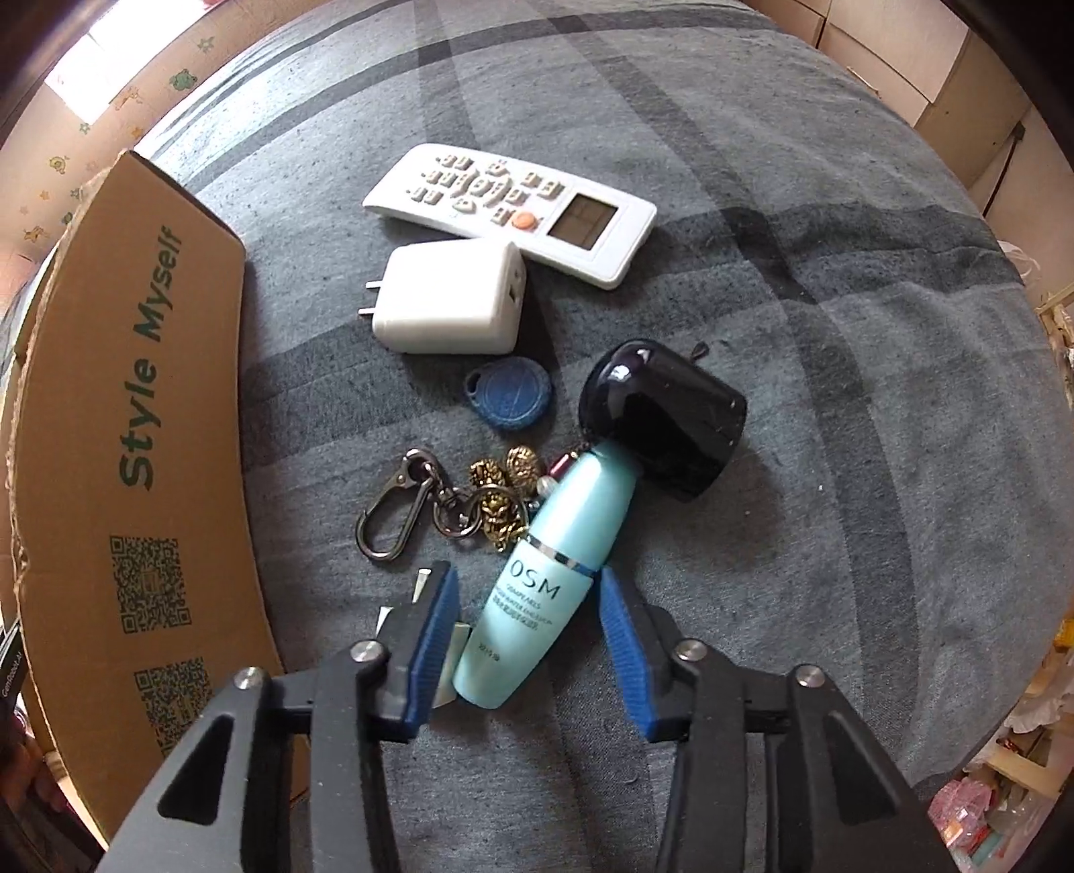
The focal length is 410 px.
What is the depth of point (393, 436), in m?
0.15
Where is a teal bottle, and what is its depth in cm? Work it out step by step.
Pixel: (544, 591)
Edges: (511, 555), (584, 599)
Size in the image = sqrt((584 - 511)**2 + (599 - 555)**2) = 85 px
Physical size ~ 2.5 cm
Distance from the camera = focal length * physical size / size in the image = 410 * 2.5 / 85 = 12.1 cm
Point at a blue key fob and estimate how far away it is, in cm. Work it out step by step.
Pixel: (510, 396)
Edges: (480, 418), (540, 365)
Size in the image = sqrt((540 - 480)**2 + (418 - 365)**2) = 80 px
Physical size ~ 2.8 cm
Distance from the camera = focal length * physical size / size in the image = 410 * 2.8 / 80 = 14.3 cm
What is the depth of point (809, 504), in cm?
11.8
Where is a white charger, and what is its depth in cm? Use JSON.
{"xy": [450, 302], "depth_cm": 13.2}
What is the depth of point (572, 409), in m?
0.14
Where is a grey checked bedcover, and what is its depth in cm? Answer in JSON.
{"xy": [805, 336], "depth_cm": 12.5}
